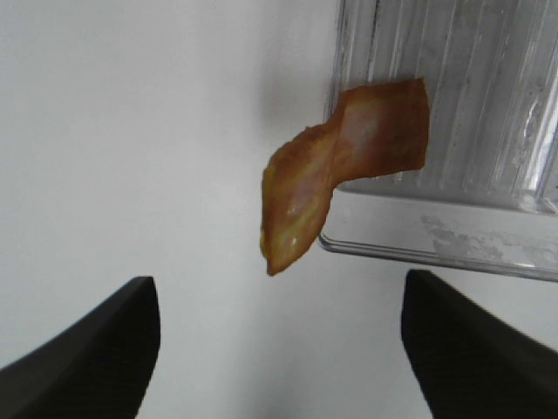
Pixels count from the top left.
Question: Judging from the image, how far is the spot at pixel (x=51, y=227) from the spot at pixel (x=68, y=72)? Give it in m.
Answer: 0.091 m

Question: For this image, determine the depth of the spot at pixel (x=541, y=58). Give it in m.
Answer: 0.189 m

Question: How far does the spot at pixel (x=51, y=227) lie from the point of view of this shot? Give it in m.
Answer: 0.252 m

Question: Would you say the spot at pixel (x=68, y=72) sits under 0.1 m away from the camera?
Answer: no

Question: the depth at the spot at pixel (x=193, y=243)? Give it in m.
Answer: 0.244 m

